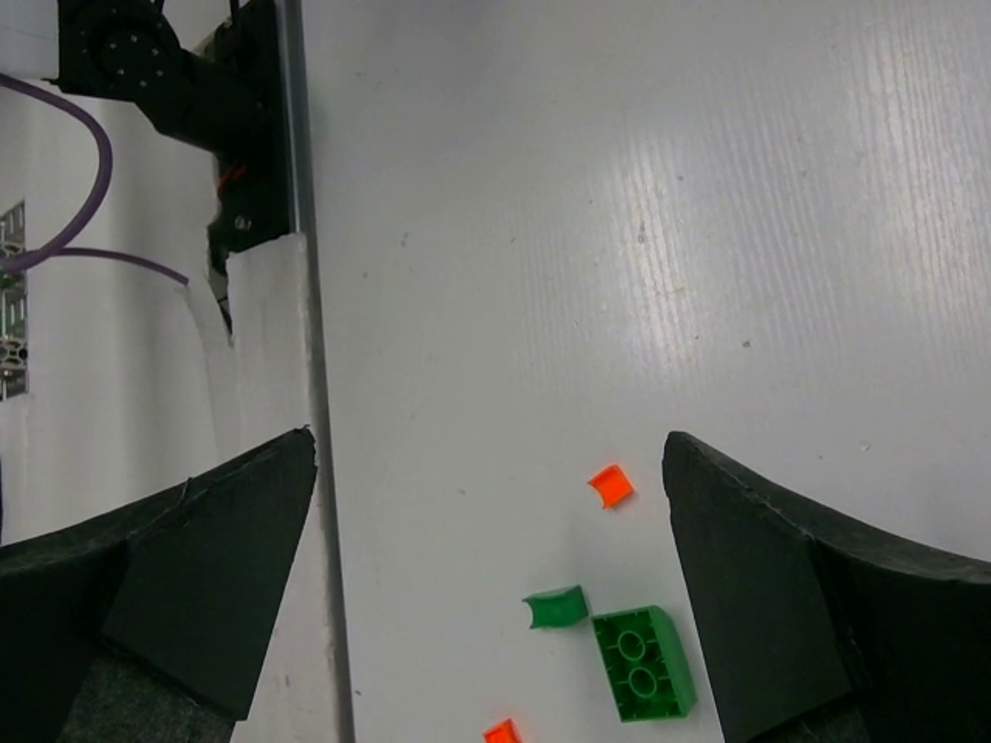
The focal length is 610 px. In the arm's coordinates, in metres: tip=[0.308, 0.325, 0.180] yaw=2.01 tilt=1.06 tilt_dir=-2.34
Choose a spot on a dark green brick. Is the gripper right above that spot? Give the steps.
Dark green brick: pixel (643, 663)
Spot straight below the gripper: (686, 430)
Offset right in the picture: about -0.017 m
Offset up in the picture: about -0.106 m
Picture right, in the arm's axes = (cos(yaw), sin(yaw)) = (cos(2.01), sin(2.01)) = (-0.425, 0.905)
Picture up, in the arm's axes = (-sin(yaw), cos(yaw)) = (-0.905, -0.425)
Move = offset right * picture right + offset up * picture up = -0.017 * (-0.425, 0.905) + (-0.106) * (-0.905, -0.425) = (0.103, 0.030) m
New position = tip + move = (0.308, 0.325) + (0.103, 0.030) = (0.411, 0.355) m
Length of the move = sqrt(0.103^2 + 0.030^2) = 0.107 m
Lined up (within 0.02 m)? 0.107 >= 0.02, so no
